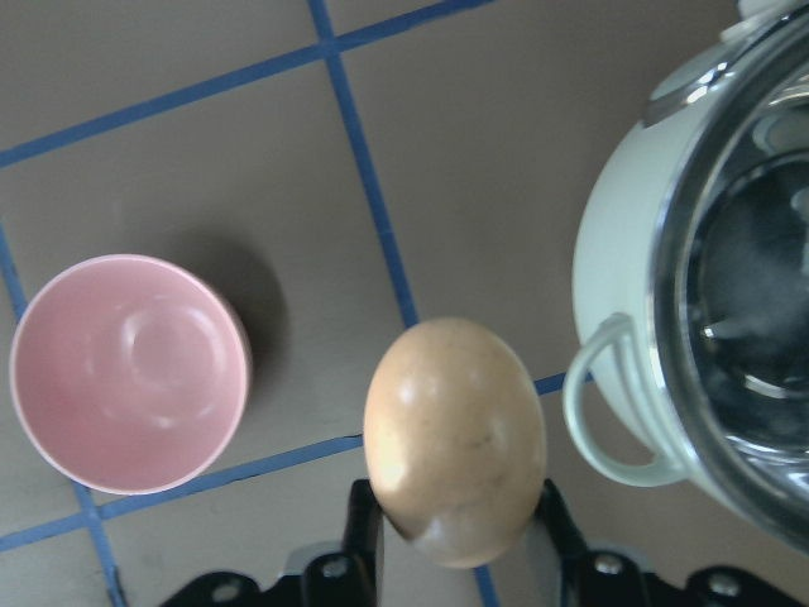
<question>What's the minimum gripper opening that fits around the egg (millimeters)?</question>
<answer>approx. 44 millimeters</answer>
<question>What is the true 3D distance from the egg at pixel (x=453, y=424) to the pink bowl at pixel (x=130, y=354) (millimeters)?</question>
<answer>approx. 292 millimeters</answer>
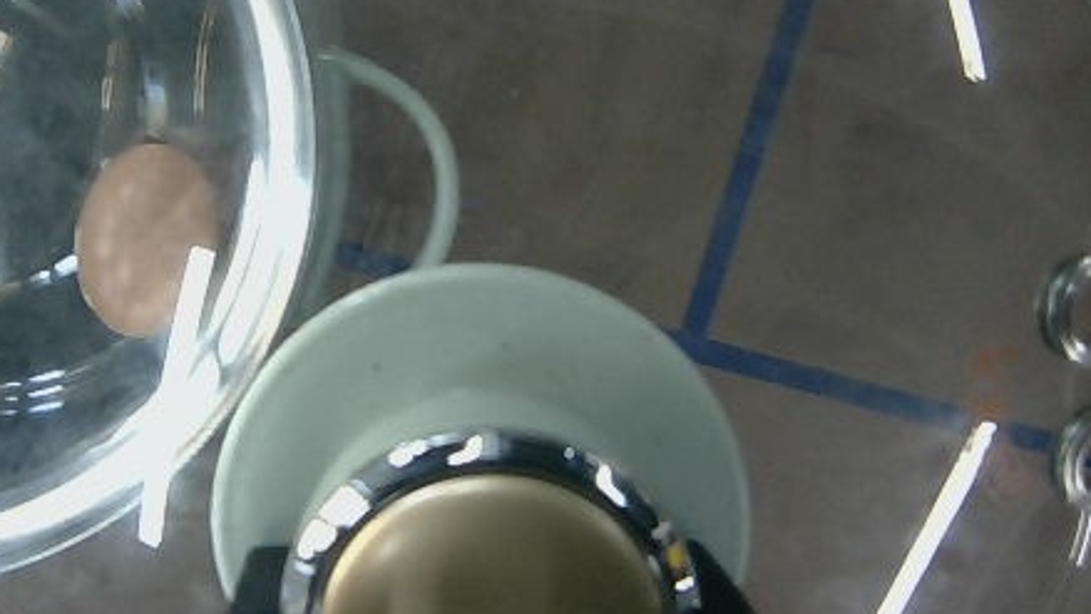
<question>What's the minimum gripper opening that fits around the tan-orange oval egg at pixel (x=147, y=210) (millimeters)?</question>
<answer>approx. 29 millimeters</answer>
